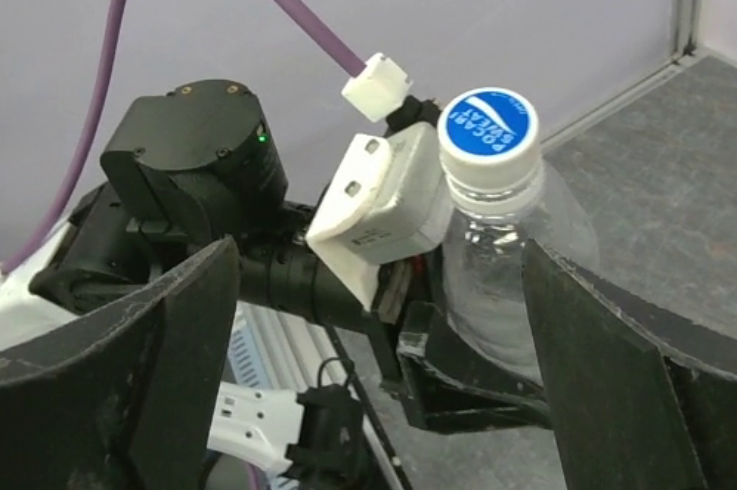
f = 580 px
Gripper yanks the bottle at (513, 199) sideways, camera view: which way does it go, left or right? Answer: Left.
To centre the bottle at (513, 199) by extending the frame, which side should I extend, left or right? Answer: Right.
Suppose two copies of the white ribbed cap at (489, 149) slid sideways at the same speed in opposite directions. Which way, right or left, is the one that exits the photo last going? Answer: Left.
